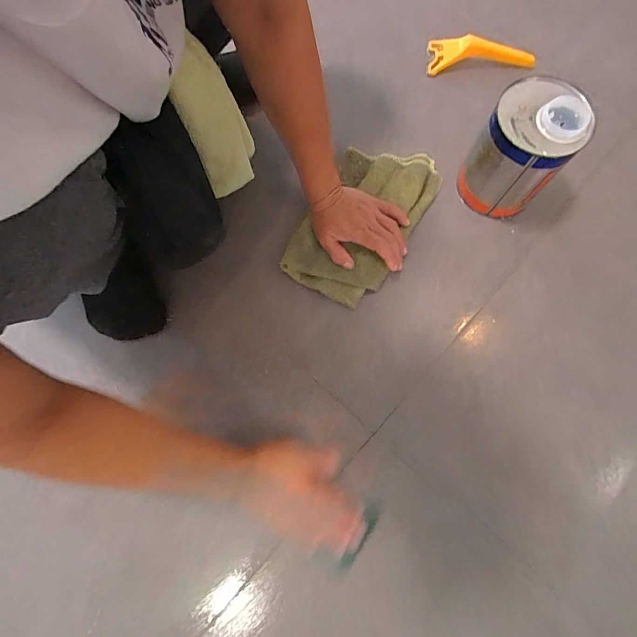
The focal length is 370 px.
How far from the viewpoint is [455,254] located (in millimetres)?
478

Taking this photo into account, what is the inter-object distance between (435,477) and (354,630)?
0.177 meters

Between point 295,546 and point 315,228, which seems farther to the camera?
point 315,228

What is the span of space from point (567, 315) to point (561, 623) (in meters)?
0.329

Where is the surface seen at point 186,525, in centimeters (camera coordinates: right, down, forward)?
(-14.4, 22.6, 40.6)

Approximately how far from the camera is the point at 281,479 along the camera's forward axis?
0.413 meters

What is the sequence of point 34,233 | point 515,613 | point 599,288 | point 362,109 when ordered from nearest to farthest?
point 34,233, point 515,613, point 599,288, point 362,109

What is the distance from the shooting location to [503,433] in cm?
43.0

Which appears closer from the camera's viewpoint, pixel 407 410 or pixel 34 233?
pixel 34 233

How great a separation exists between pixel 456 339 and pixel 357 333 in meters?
0.120

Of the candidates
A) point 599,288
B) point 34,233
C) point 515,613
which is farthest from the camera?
point 599,288

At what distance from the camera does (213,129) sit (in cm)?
40.1

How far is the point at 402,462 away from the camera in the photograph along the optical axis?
0.424 meters

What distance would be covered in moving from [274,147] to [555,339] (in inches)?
16.65

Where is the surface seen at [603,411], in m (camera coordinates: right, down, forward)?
(0.324, 0.106, 0.422)

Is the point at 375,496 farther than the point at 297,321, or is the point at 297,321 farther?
the point at 297,321

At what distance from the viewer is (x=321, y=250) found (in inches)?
18.34

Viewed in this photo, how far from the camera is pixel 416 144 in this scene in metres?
0.519

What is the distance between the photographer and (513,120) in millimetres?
384

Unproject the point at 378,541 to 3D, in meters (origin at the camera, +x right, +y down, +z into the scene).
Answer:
(0.065, 0.240, 0.400)

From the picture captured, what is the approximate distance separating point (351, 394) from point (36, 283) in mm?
327

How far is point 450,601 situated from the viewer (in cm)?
39.2

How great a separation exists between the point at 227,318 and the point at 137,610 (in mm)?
329
